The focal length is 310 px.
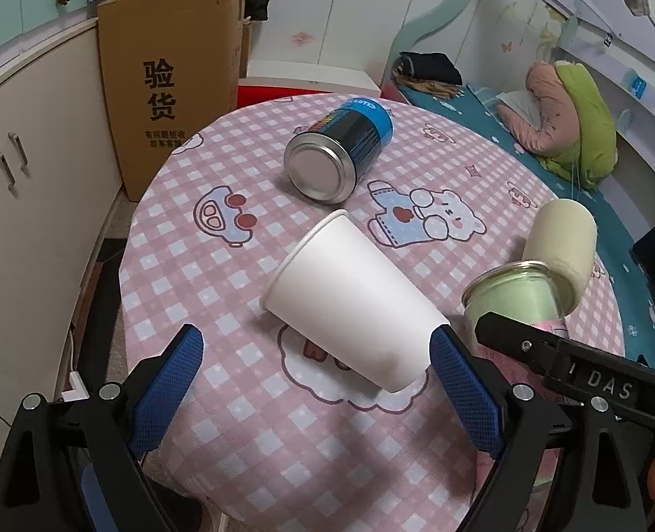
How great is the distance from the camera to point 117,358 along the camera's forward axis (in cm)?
75.9

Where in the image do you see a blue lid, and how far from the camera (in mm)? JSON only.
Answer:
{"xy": [373, 114], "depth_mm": 259}

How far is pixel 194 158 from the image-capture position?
0.269 metres

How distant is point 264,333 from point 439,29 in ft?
5.937

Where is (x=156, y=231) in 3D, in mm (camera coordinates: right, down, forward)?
(-130, -24, 209)

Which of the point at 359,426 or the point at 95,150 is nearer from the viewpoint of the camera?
the point at 359,426

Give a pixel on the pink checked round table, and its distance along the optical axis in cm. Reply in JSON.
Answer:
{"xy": [266, 422], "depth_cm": 15.1}

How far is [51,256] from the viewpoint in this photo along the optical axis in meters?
0.585

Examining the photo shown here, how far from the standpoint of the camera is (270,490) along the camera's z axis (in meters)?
0.128

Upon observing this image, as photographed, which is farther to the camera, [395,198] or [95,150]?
[95,150]

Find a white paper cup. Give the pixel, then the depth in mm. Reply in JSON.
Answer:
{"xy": [352, 300], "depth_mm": 143}

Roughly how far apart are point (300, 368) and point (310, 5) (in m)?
1.616

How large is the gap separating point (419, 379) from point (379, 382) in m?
0.046

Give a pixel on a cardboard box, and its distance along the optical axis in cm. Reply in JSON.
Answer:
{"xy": [170, 84], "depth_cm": 74.5}

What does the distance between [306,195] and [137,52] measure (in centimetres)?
86.3

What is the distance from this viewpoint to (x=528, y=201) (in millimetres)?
351

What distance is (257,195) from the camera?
0.832 ft

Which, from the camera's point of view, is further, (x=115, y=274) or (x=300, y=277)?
(x=115, y=274)

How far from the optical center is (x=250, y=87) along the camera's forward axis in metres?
1.111

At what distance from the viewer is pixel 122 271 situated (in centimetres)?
18.3

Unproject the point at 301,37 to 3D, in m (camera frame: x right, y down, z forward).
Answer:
(-0.123, -1.144, 1.243)

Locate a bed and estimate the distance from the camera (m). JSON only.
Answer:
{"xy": [492, 124], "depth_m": 1.292}
